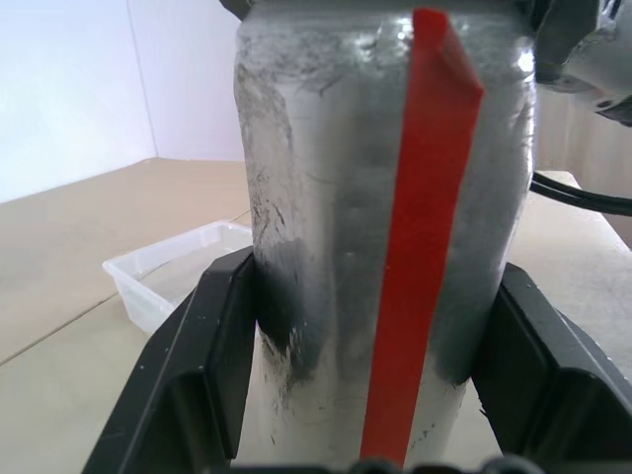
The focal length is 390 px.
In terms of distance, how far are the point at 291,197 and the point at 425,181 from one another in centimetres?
2.1

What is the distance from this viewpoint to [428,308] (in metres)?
0.065

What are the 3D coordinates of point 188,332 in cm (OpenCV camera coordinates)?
(-2.3, 1.6, 6.5)

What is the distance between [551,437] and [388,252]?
42 millimetres

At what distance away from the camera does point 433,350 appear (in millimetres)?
70

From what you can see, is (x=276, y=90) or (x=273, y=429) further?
(x=273, y=429)

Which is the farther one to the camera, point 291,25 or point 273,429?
point 273,429

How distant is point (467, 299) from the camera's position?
0.221 ft

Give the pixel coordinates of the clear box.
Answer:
(168, 271)

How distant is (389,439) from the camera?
79 millimetres

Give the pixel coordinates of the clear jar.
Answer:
(384, 198)

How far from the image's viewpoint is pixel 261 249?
0.076 m

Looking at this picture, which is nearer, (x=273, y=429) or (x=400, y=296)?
(x=400, y=296)

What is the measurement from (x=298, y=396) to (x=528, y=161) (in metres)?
0.062

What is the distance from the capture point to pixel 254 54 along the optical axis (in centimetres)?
6.4

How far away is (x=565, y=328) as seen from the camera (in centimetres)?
6.4

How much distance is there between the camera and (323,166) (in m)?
0.059

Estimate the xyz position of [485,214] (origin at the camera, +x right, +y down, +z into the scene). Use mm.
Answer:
(26, -4, 61)

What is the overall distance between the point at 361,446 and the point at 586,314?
0.903ft
